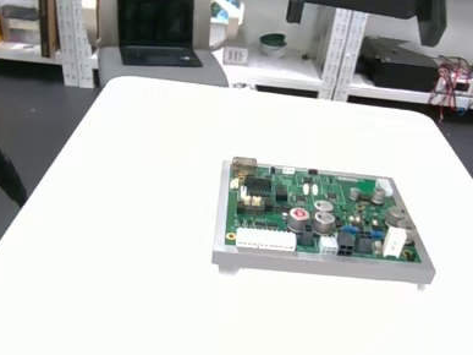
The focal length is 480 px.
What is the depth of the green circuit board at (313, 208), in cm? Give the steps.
Actual span: about 17.9 cm
Edges: (228, 200), (409, 219)
Span in the image = sqrt((409 - 228)^2 + (219 - 200)^2) = 182 px
Depth = focal length * actual span / span in the image = 480 * 17.9 / 182 = 47.2 cm
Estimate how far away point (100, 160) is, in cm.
78.7
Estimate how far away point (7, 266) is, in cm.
56.5
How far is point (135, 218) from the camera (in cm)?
67.5
